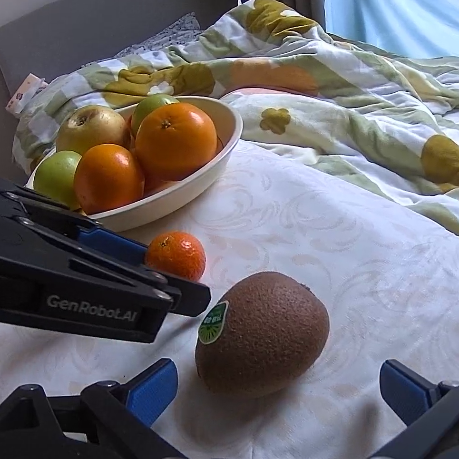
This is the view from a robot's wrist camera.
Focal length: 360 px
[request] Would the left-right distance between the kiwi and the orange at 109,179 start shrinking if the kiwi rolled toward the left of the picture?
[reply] Yes.
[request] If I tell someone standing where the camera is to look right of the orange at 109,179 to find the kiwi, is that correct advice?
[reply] Yes.
